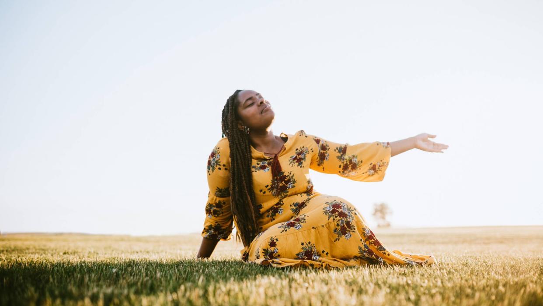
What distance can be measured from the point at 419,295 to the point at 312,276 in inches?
31.1

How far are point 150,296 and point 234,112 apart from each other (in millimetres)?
3202

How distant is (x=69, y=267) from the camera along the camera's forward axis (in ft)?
10.5

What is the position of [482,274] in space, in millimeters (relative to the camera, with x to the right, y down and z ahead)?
(1941, 1112, 2939)

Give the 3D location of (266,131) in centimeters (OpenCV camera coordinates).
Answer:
(-7, -32, 464)

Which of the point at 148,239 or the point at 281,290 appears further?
the point at 148,239

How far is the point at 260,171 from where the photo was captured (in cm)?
431

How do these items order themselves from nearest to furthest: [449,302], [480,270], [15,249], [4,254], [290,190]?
[449,302] → [480,270] → [290,190] → [4,254] → [15,249]

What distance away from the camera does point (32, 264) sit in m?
3.52

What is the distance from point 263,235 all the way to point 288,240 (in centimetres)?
33

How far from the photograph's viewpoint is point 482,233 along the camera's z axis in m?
18.7

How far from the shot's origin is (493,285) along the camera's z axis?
234 cm

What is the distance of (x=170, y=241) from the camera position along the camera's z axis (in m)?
15.8

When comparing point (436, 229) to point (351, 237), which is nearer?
point (351, 237)

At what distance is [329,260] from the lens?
3537mm

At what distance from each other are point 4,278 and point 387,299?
2739mm

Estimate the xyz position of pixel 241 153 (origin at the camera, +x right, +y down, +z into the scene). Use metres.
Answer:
(-0.41, 0.01, 4.40)

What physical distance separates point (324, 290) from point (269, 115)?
287 centimetres

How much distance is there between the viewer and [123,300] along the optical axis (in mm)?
1797

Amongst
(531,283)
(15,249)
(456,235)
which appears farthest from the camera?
(456,235)

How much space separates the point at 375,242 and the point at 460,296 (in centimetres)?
179

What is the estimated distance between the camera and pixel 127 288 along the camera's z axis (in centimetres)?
207

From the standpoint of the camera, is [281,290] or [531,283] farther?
[531,283]
